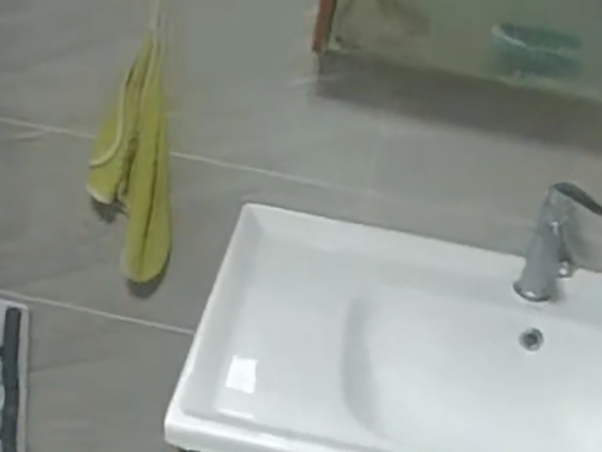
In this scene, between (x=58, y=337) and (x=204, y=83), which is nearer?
(x=204, y=83)

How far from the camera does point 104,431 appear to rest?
4.852 feet

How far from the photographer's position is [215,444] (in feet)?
2.820

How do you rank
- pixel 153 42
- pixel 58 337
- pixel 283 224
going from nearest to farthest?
pixel 153 42, pixel 283 224, pixel 58 337

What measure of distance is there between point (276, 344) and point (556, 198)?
0.427 metres

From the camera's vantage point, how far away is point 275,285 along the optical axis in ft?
3.887

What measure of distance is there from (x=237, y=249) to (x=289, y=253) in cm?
7.1

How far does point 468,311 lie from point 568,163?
9.25 inches

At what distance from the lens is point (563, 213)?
1211mm

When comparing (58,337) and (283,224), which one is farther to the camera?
(58,337)

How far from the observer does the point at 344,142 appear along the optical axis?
1243 millimetres

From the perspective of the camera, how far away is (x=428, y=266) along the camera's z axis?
4.004 ft

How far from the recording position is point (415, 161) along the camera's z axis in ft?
4.028

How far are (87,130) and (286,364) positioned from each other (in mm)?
426

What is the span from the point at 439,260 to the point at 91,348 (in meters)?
0.573

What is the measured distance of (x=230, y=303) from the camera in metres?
1.171

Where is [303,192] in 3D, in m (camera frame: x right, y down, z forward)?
(0.004, -0.048, 1.253)

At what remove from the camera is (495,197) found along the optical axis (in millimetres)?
1228

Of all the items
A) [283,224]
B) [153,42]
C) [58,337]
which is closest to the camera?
[153,42]

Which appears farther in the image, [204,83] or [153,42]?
[204,83]

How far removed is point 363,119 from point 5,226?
0.565 m

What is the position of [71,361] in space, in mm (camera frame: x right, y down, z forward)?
(-370, 218, 1425)

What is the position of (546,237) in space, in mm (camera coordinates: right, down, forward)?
(342, 15, 1249)
